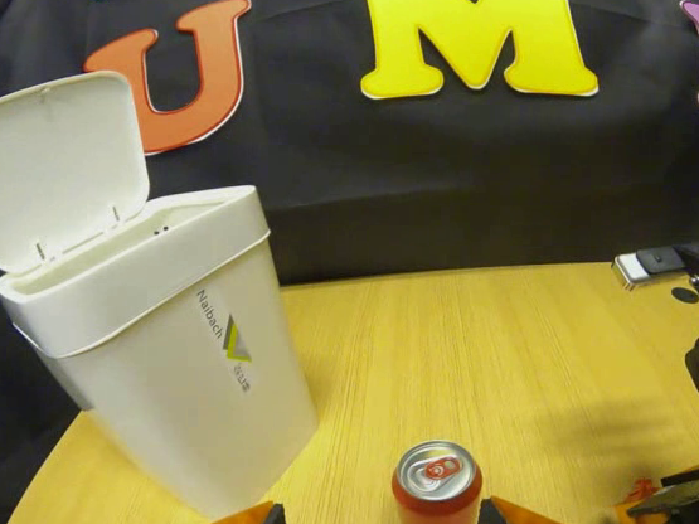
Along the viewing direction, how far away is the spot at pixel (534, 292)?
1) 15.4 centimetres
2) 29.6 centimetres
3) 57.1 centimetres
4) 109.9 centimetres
3)
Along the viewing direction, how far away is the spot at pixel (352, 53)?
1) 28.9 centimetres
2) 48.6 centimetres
2)
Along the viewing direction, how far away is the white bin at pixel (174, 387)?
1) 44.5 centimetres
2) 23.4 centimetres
2)
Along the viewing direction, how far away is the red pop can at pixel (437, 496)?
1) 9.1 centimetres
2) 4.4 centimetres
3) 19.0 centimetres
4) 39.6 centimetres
3)
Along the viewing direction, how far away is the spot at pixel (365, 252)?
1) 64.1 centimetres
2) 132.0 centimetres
1)
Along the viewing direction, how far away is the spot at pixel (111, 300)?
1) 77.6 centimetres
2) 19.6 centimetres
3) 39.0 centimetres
2)
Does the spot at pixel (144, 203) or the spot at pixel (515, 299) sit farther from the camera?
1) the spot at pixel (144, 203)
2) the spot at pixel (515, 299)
2)
